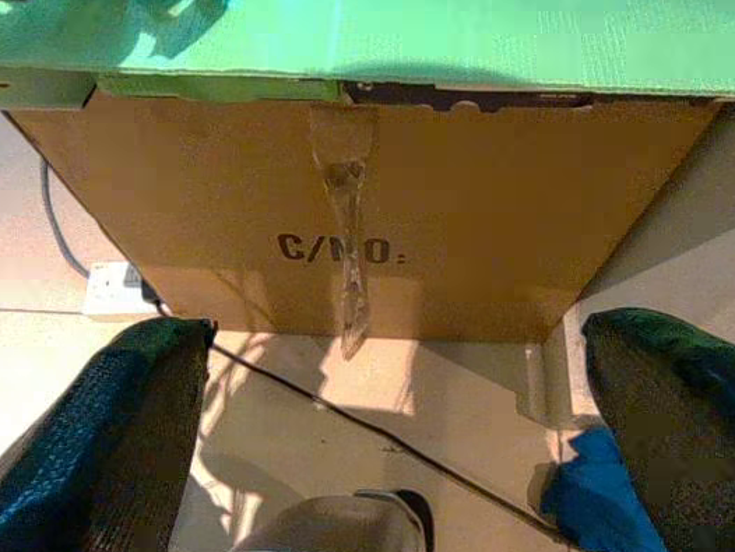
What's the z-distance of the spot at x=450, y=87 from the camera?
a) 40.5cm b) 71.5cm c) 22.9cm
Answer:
c
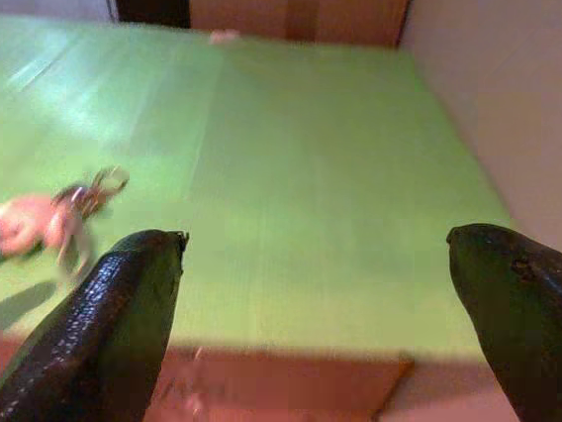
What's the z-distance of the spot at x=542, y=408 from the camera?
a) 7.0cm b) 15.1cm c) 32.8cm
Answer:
a
